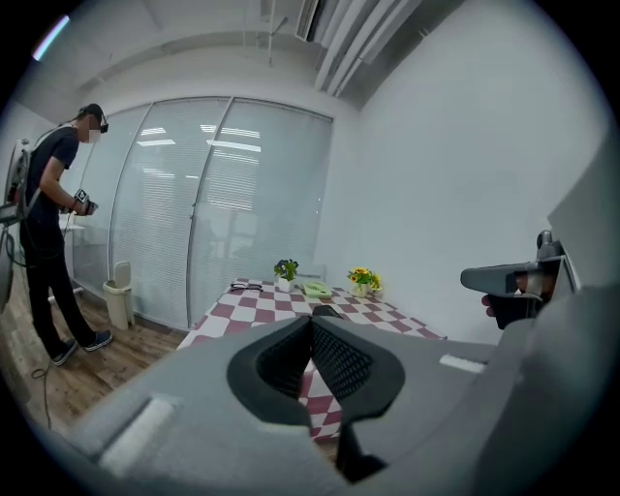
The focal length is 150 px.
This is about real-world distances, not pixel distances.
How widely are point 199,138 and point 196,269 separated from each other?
3.936ft

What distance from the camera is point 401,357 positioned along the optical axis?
1.94 inches

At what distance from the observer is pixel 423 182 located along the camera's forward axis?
0.582 meters

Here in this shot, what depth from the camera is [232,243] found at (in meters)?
1.119

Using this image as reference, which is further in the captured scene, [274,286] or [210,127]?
[210,127]

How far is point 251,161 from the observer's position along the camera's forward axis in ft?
3.631

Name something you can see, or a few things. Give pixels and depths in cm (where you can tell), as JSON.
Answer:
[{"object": "pale waste bin", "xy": [120, 294]}, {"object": "glass partition", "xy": [193, 213]}, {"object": "small green potted plant", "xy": [286, 271], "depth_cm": 65.9}]

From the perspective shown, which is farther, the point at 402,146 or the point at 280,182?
the point at 280,182

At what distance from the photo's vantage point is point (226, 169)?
1.060 m

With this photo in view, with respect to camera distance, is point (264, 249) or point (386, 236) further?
point (264, 249)

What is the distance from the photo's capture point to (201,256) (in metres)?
1.061

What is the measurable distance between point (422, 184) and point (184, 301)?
191.0 cm

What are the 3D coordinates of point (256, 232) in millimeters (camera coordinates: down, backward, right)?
(-118, -1160, -443)

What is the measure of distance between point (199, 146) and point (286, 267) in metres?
1.367

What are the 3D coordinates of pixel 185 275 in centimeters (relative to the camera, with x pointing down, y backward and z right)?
(24.4, -102.2, -106.8)

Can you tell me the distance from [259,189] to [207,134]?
77.0cm

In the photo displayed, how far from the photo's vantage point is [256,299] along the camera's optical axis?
0.528m

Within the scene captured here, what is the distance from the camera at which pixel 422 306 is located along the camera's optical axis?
0.507m
